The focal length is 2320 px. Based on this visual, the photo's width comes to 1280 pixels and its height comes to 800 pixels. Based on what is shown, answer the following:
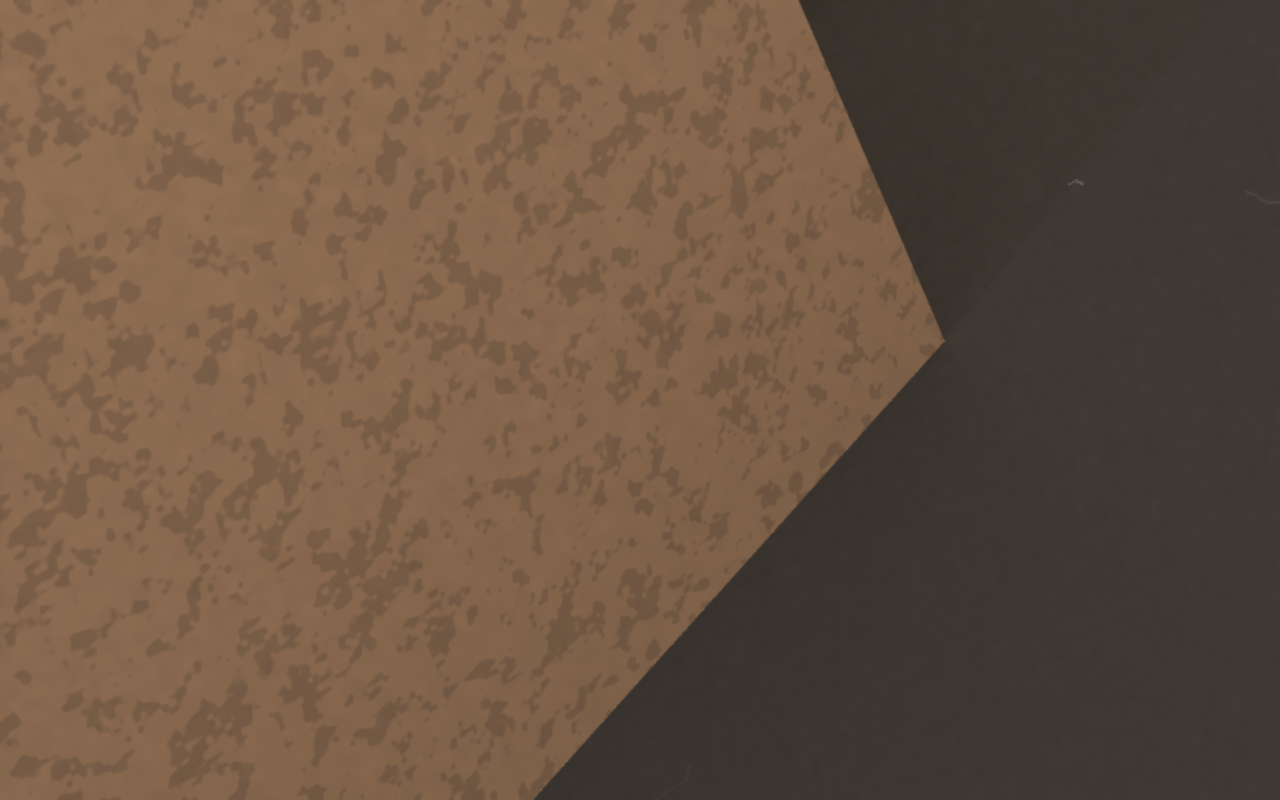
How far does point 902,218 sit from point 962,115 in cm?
2.4

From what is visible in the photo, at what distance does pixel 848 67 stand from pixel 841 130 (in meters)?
0.085

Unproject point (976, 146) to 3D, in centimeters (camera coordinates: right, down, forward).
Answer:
(5.2, -3.9, 35.7)

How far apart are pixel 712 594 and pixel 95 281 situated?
0.350 ft

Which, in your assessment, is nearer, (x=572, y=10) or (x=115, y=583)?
(x=115, y=583)

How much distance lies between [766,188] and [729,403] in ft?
0.094

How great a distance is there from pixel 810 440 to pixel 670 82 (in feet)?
0.196

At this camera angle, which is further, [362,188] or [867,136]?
[867,136]

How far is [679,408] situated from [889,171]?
82 mm

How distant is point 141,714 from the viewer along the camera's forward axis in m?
0.253

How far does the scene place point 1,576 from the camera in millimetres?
237

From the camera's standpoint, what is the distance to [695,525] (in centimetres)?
30.5

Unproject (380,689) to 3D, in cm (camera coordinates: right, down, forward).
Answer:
(-3.1, 3.4, 27.6)

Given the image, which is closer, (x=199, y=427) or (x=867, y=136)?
(x=199, y=427)

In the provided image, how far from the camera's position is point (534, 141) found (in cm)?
26.8

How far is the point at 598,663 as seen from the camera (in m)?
0.299

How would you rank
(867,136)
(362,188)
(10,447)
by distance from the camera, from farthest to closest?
(867,136) → (362,188) → (10,447)

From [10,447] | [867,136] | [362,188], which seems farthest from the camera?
[867,136]

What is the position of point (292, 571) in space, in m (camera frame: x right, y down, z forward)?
(-0.039, 0.019, 0.262)

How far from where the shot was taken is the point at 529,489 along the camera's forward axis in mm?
283

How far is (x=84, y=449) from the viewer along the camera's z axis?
0.785 feet

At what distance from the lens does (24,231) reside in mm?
228

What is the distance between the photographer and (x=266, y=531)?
0.258 m
